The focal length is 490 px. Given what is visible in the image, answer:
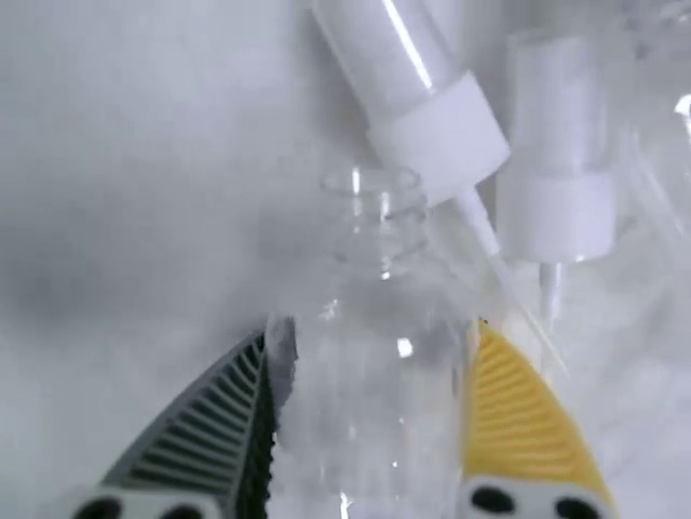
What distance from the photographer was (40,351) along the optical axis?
120 millimetres

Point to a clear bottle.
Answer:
(373, 250)

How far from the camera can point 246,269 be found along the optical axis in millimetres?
112

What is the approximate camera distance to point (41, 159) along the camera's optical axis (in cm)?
10.2

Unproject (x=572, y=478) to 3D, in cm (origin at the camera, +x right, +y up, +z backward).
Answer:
(4.5, -4.3, -9.8)

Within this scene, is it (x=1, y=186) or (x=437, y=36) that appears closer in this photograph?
(x=437, y=36)

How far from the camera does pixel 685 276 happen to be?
0.115 metres

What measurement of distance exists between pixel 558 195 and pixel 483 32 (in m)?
0.037

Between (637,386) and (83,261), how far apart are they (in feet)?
0.460

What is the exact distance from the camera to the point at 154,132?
100 mm

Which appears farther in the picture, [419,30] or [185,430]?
[185,430]

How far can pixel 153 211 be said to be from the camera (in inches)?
4.20

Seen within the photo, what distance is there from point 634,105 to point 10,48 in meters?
0.125

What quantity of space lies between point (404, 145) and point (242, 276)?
0.174 feet

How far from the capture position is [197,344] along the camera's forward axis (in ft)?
0.393

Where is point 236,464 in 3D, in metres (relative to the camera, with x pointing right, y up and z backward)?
(-0.023, -0.043, -0.104)

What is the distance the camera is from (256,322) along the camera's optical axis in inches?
4.64
